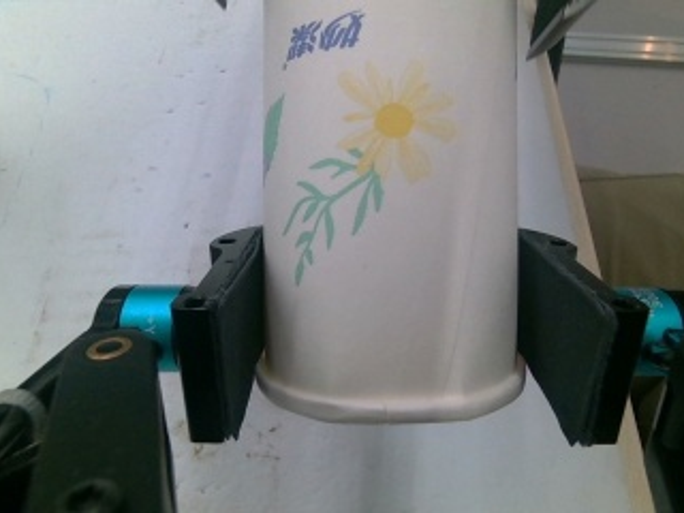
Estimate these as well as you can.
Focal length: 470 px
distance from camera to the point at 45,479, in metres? It's roughly 0.049 m from the lens.
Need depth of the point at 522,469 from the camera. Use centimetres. It's roughly 18.5 cm from the lens.
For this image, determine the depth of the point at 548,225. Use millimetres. Approximately 233 mm.
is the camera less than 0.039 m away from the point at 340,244 No.
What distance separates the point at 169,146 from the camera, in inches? Roughly 10.5 in from the viewpoint.
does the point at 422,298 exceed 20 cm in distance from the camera No.
